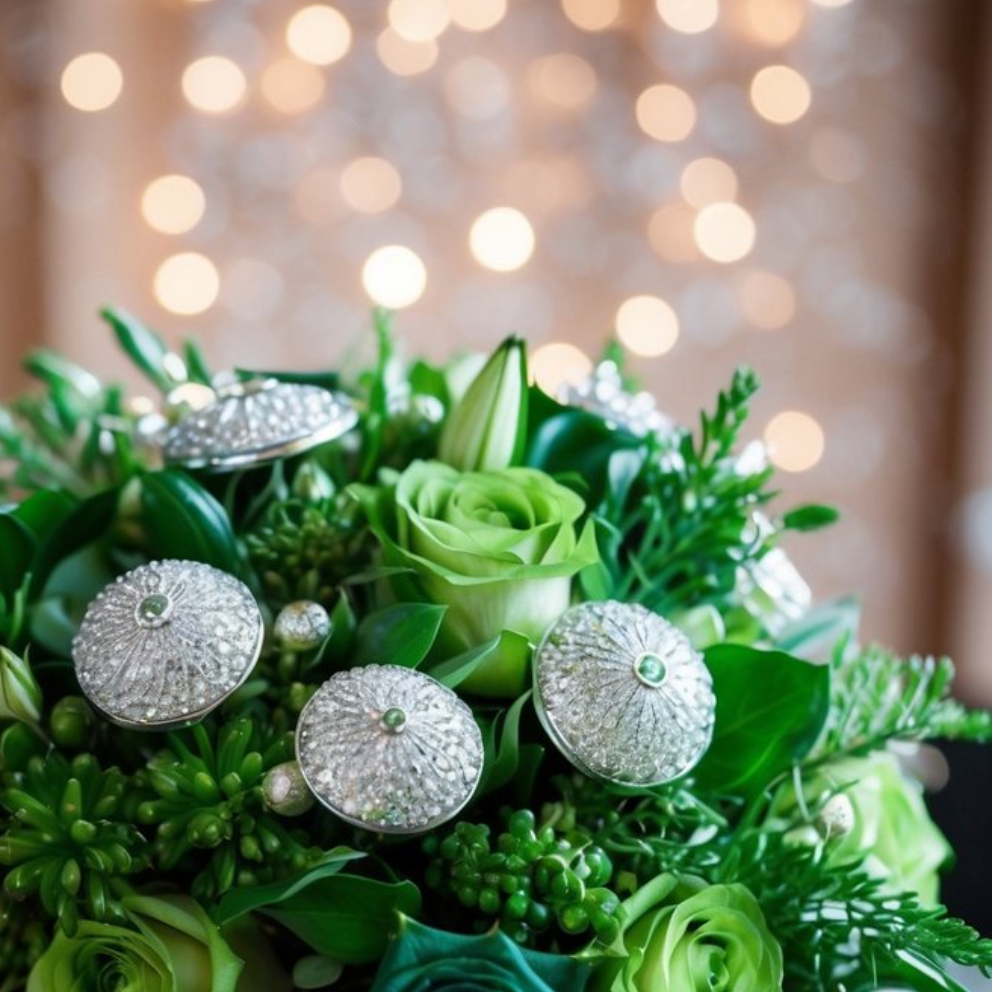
the green berry cluster at x=525, y=876 distance to camera	58.4 centimetres
length (the green berry cluster at x=525, y=876)	4.7 centimetres
